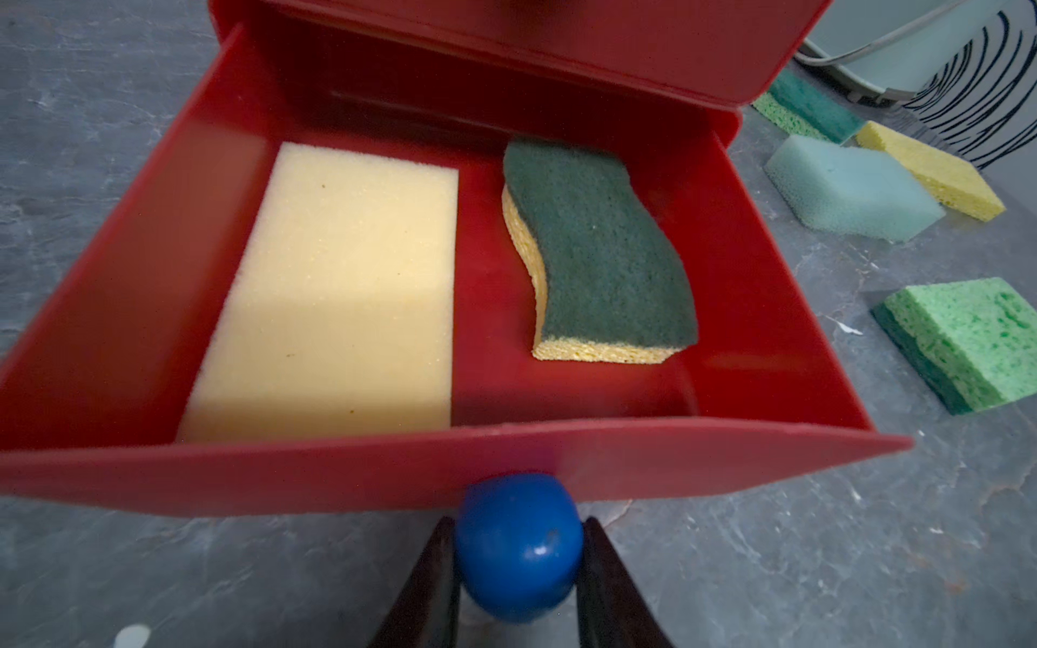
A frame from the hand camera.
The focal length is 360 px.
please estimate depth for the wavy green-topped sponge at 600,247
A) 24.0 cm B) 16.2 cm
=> B) 16.2 cm
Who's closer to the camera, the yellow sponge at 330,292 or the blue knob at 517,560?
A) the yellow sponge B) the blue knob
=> B) the blue knob
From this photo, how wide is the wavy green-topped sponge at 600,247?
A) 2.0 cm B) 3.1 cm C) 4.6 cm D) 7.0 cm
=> D) 7.0 cm
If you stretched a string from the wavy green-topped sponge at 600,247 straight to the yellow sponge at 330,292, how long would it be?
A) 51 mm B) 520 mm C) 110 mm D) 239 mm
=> C) 110 mm
